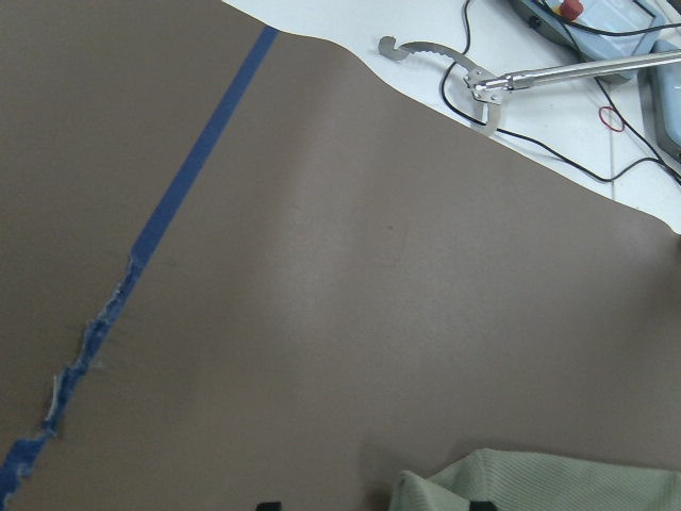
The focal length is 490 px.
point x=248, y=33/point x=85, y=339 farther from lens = Point x=248, y=33
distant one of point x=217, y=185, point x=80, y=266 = Point x=217, y=185
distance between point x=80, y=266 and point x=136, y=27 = 16.1 centimetres
